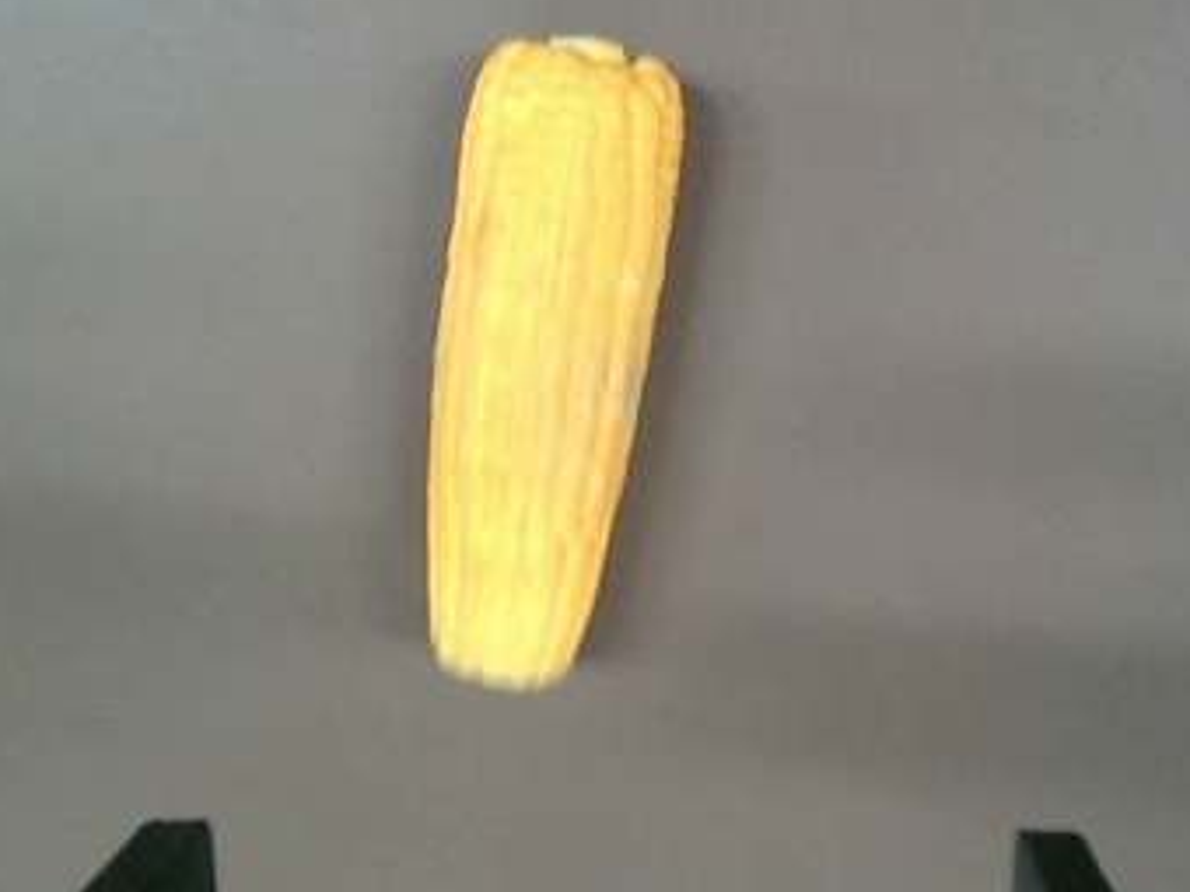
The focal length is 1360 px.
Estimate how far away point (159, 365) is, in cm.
35.3
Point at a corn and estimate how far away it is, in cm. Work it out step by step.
Position in the image: (572, 152)
Endpoints: (504, 688), (585, 38)
Size in the image = √((585 − 504)² + (688 − 38)²) = 655 px
Real size ≈ 15.5 cm
Distance = focal length × real size / size in the image = 1360 × 15.5 / 655 = 32.2 cm
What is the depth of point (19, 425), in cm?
35.6
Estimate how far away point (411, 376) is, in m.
0.352
